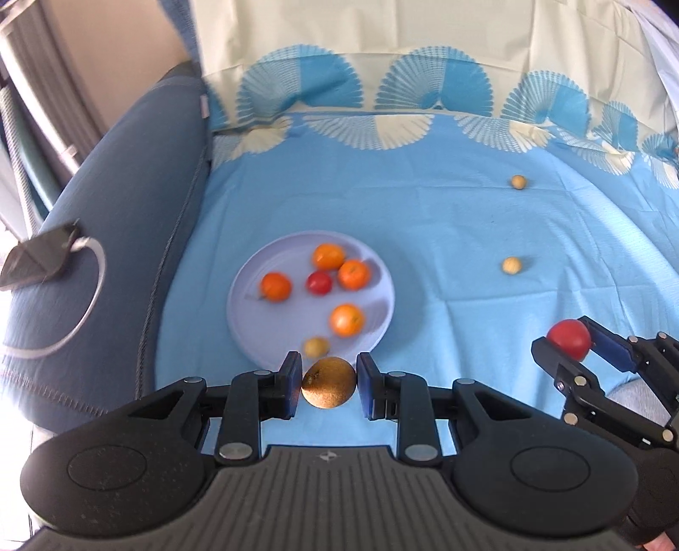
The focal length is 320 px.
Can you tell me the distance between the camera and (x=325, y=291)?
37.4cm

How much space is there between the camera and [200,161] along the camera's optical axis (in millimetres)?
519

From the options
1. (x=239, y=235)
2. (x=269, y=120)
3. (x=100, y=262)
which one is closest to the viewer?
(x=100, y=262)

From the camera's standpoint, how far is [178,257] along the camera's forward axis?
42.3cm

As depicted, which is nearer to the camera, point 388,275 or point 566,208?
point 388,275

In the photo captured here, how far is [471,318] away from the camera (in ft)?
1.153

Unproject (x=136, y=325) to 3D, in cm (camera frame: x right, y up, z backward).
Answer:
(-22.9, -5.0, -31.9)

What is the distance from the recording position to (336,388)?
123 millimetres

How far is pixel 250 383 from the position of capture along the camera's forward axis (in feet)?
0.294

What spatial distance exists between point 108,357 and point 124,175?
24.7 cm

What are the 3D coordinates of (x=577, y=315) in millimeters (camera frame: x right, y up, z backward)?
(334, -44, -331)

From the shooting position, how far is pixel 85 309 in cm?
24.5

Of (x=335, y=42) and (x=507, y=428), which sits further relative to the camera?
(x=335, y=42)

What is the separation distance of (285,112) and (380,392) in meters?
0.619

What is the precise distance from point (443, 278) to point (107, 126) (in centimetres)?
105.1

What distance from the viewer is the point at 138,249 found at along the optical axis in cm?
34.2

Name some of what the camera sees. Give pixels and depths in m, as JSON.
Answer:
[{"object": "small red tomato", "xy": [318, 282], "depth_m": 0.370}, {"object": "lilac plate", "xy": [254, 271], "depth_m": 0.392}, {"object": "brown-orange round fruit", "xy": [329, 382], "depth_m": 0.123}, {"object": "dark blue armrest", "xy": [106, 237], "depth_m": 0.296}, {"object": "yellowish fruit", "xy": [316, 347], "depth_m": 0.329}, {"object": "blue patterned cloth", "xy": [446, 237], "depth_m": 0.422}]

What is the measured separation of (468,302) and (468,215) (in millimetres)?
153
